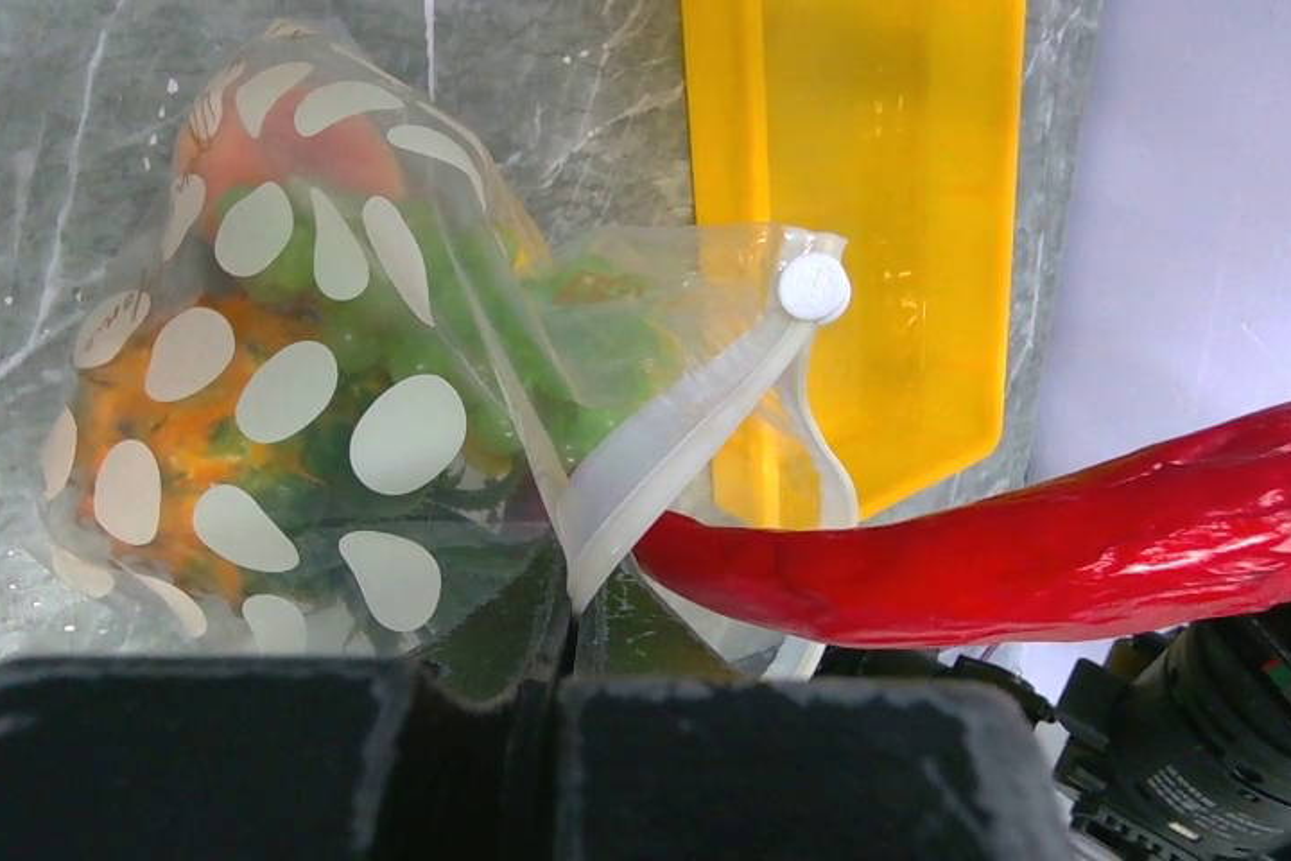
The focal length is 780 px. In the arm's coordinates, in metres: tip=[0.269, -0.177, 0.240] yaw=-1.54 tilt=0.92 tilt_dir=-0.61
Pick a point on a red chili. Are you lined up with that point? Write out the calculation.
Red chili: pixel (1223, 524)
Where the gripper would land if it went straight down: (275, 390)
Offset right in the picture ≈ 0.051 m
Offset up in the picture ≈ 0.012 m, after correcting for the viewing angle (in raw pixels, the point is below the landing spot)
Picture right, in the arm's axes = (cos(yaw), sin(yaw)) = (cos(-1.54), sin(-1.54)) = (0.031, -1.000)
Picture up, in the arm's axes = (-sin(yaw), cos(yaw)) = (1.000, 0.031)
Move = offset right × picture right + offset up × picture up = 0.051 × (0.031, -1.000) + 0.012 × (1.000, 0.031) = (0.014, -0.051) m
Goal = tip + move = (0.269, -0.177) + (0.014, -0.051) = (0.283, -0.228) m
Distance to move = √(0.014² + (-0.051)²) = 0.053 m
Lined up (within 0.02 m)? 0.053 ≥ 0.02, so no
